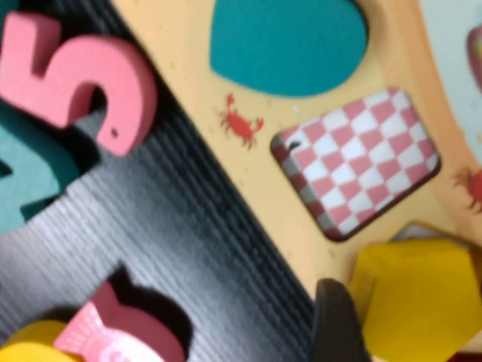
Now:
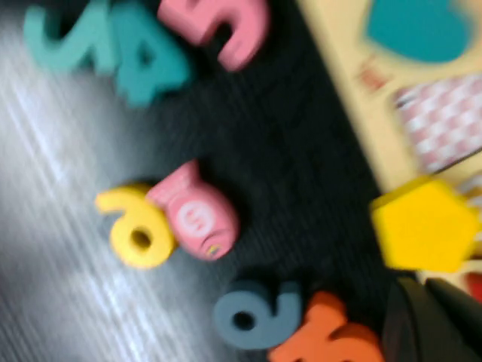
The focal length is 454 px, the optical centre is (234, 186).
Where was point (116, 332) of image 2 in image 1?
out of view
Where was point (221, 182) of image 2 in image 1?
[149, 297]
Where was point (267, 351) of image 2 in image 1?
out of view
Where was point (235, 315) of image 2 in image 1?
out of view
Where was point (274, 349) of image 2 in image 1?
out of view
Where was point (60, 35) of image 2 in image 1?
out of view
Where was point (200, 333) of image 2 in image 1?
out of view
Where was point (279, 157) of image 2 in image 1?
[212, 256]
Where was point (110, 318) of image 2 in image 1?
out of view
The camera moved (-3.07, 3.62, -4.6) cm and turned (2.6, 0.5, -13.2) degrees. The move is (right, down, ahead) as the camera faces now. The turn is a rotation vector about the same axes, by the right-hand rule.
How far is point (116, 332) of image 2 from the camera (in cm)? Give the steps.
Same point in image 1: out of view, so can't triangulate
Depth by eye ≈ 21.8 cm
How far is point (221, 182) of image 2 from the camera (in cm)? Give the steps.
Same point in image 1: (149, 297)
Lens distortion: small
Without the rotation = (149, 297) rotated by (-2.6, -0.5, 13.2) degrees = (118, 296)
Parallax in y = 296 − 182 = 114 px
Pixels from centre = 296 − 186 = 110 px
Depth = (focal length × move down − pixels from centre × move ahead) / parallax = (454 × 3.62 − 110 × (-4.6)) / 114 = (1643.48 − (-506)) / 114 = 2149.48 / 114 = 18.9 cm
